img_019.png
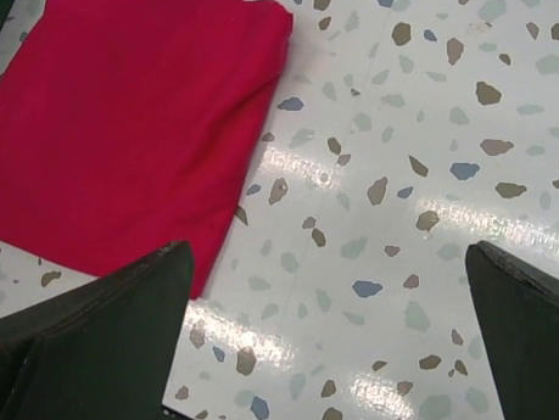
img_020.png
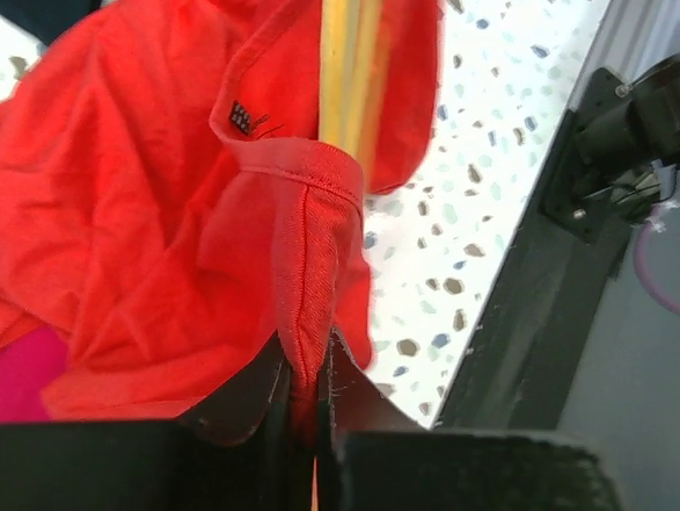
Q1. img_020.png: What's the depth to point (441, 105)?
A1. Point (441, 105) sits about 43cm away.

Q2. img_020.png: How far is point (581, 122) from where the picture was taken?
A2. Estimated at 48cm.

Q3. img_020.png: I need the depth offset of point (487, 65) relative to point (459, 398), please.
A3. The gap is 7cm.

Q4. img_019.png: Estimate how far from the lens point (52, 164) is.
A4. I'd say 40cm.

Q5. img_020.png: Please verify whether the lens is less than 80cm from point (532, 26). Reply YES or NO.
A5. YES.

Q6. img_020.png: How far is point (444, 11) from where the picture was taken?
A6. Point (444, 11) sits about 46cm away.

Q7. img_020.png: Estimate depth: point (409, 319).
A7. Depth: 39cm.

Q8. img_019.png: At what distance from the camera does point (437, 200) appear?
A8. Close to 31cm.

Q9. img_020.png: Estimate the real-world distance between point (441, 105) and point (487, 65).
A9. Around 8cm, point to point.

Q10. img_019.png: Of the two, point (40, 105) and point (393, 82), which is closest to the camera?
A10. I'd say point (393, 82).

